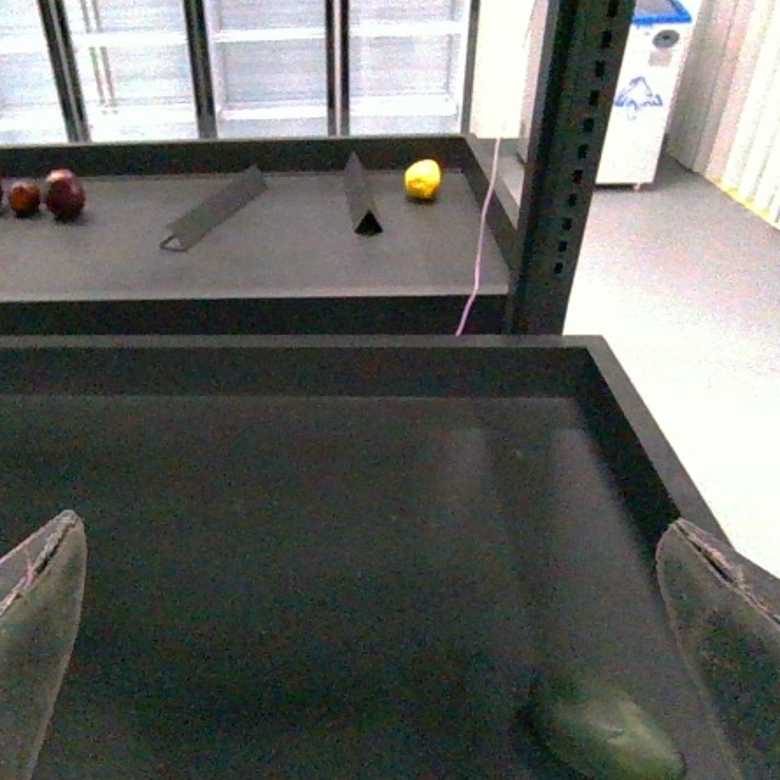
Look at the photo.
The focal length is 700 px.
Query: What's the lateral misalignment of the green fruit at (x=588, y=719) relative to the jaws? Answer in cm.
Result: right by 16.5 centimetres
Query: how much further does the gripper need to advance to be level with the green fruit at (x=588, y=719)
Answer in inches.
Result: ~7.9 inches
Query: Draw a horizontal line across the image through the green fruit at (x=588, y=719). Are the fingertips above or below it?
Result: above
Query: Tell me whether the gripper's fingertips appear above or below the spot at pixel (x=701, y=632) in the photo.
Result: above
